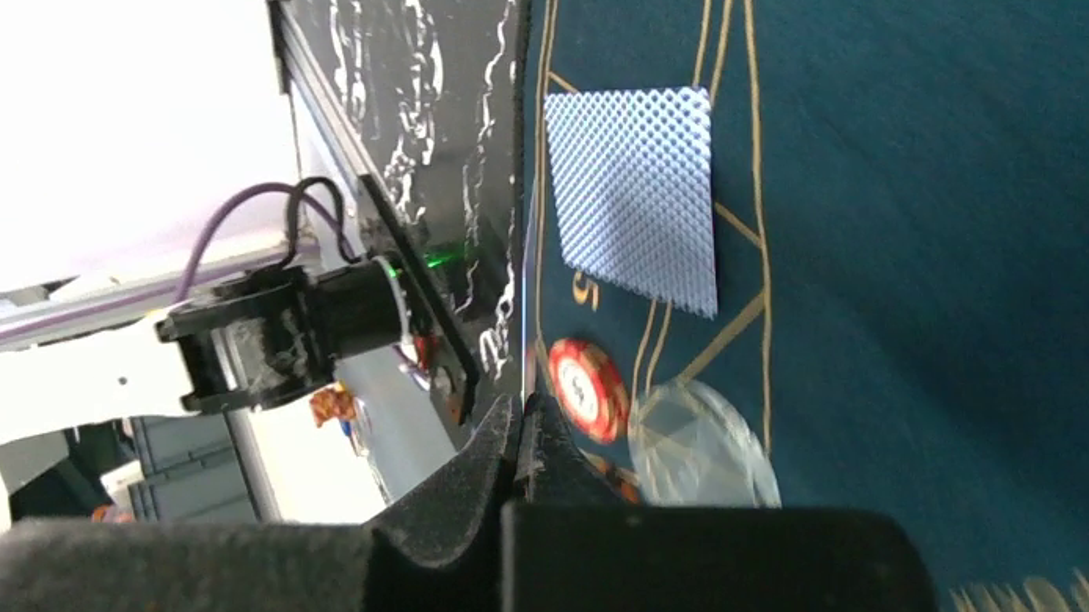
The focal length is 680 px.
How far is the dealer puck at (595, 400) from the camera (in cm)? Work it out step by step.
Physical span: about 4.2 cm
Endpoints: (563, 341), (616, 438)
Span in the image = sqrt((616 - 563)^2 + (438 - 341)^2) = 111 px
Distance from the camera = focal length * physical span / span in the image = 680 * 4.2 / 111 = 25.7 cm
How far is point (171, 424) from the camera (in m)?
2.328
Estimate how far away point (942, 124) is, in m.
0.125
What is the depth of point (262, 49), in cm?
61.6
